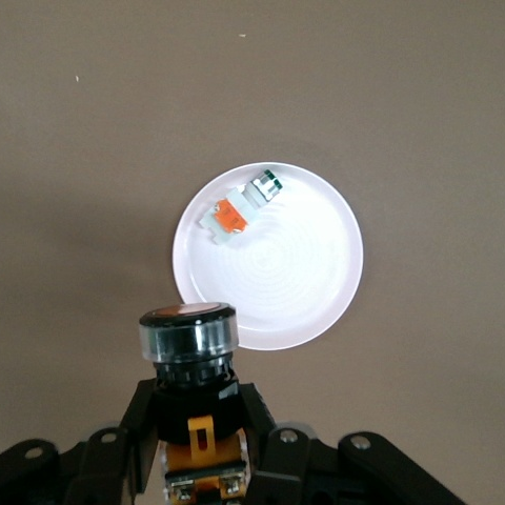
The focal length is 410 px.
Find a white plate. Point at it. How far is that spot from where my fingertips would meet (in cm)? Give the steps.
Where the fingertips would meet: pixel (199, 402), depth ≈ 16.4 cm
White plate: pixel (288, 274), depth ≈ 41.2 cm
Forward = object depth - fingertip depth = 41.2 - 16.4 = 24.8 cm
Right of the fingertips ≈ 7.4 cm
Down from the fingertips ≈ -4.0 cm
Total distance = sqrt(forward^2 + right^2 + down^2) = sqrt(24.8^2 + 7.4^2 + (-4.0)^2) = 26.2 cm
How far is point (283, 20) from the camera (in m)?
0.388
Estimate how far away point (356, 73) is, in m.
0.391
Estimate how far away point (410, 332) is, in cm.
41.7
